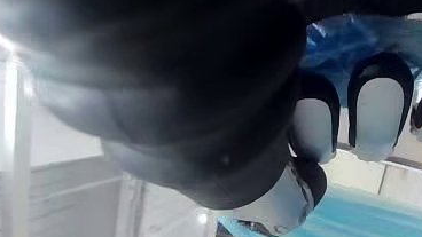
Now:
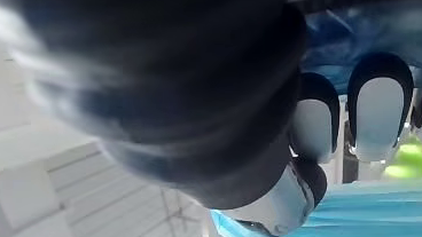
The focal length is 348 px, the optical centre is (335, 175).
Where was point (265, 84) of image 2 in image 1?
on the gripper
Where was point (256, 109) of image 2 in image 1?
on the gripper
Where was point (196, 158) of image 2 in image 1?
on the gripper
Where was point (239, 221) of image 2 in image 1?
on the gripper
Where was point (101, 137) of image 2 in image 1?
on the gripper
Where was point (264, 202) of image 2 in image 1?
on the gripper
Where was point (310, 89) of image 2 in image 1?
on the gripper
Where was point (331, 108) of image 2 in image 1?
on the gripper
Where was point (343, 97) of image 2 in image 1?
on the gripper
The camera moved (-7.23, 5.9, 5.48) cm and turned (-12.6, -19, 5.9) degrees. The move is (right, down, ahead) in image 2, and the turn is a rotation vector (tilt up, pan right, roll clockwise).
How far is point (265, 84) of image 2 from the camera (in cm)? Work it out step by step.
Match in image 1: it moves with the camera, so can't triangulate
Estimated depth: about 6.4 cm
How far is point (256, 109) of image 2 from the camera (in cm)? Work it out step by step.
Match in image 1: it moves with the camera, so can't triangulate
Estimated depth: about 6.7 cm
